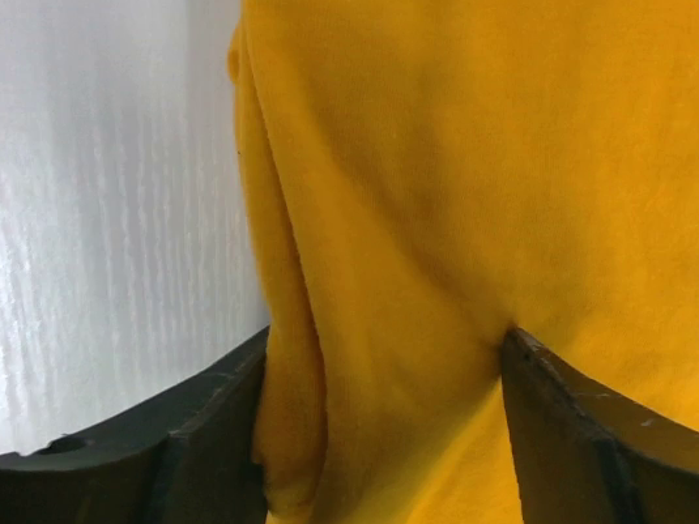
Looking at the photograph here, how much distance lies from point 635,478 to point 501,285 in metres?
0.082

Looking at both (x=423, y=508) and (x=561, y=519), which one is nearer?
(x=561, y=519)

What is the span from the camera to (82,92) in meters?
0.128

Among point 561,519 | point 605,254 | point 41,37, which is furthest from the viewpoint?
point 605,254

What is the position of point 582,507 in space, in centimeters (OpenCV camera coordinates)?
(3.4, 3.6, 8.0)

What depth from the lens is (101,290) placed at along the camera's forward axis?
5.59 inches

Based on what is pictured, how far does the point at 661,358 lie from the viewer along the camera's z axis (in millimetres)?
157

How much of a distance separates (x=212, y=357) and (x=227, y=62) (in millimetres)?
74

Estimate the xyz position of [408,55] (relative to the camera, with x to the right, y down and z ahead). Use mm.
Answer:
(13, -46, 124)

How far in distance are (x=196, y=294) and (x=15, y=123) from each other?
0.055 m

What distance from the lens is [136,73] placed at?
12.8cm

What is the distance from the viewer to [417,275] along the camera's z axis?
13.6 centimetres

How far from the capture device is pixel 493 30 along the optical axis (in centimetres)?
12.7

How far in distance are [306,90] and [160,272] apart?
0.192 feet

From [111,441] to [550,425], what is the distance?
7.0 cm

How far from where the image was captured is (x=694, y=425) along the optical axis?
0.542 ft

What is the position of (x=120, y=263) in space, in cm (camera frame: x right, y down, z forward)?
(-5.5, 0.0, 14.1)

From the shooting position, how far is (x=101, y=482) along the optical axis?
0.189 ft

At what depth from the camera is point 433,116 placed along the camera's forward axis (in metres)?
0.128

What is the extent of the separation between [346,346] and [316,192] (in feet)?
0.119

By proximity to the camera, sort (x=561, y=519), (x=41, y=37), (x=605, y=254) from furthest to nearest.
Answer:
(x=605, y=254) → (x=41, y=37) → (x=561, y=519)

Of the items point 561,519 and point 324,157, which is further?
point 324,157
